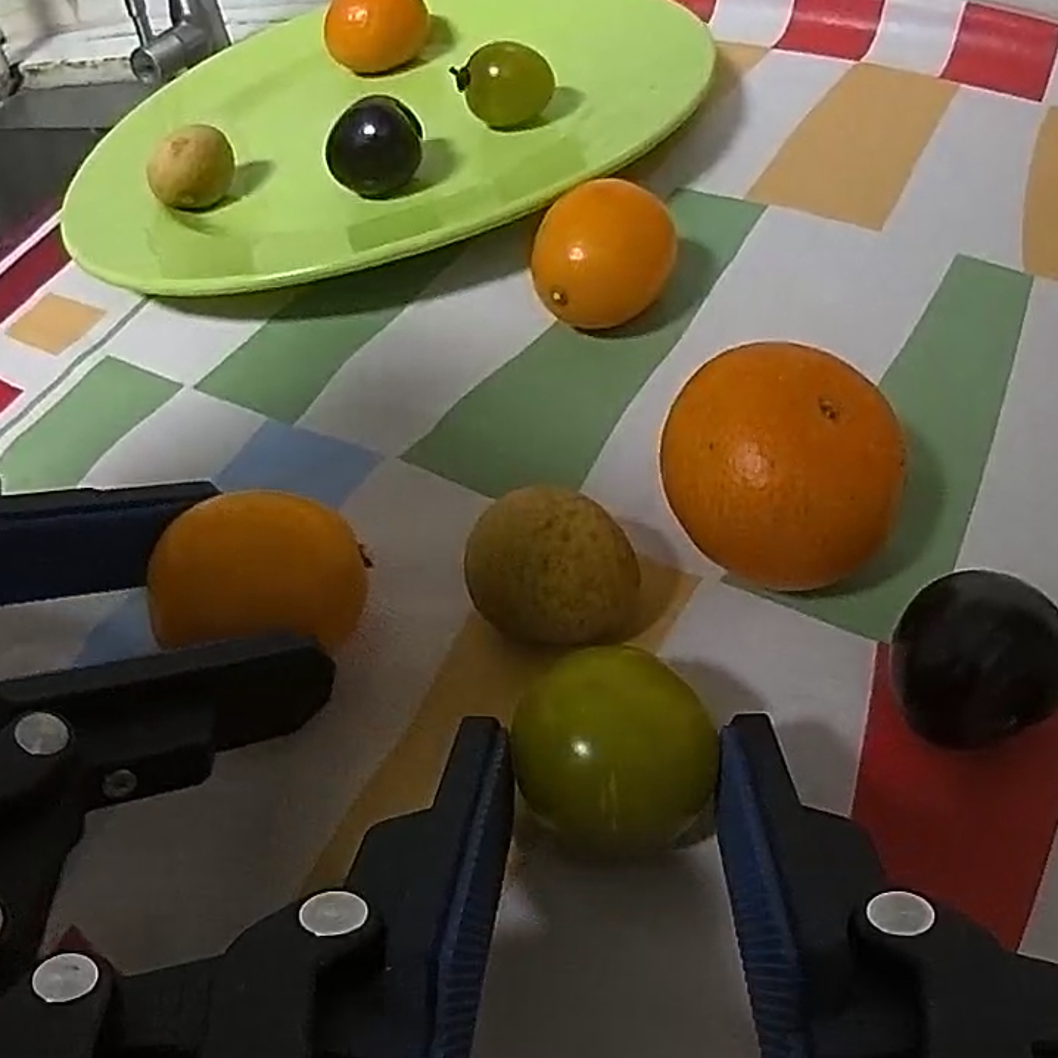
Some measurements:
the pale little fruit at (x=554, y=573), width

It measures about 28 mm.

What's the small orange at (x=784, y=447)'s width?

About 39 mm.

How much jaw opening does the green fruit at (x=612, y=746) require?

Close to 28 mm.

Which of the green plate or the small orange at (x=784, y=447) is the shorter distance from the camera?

The closer one is the small orange.

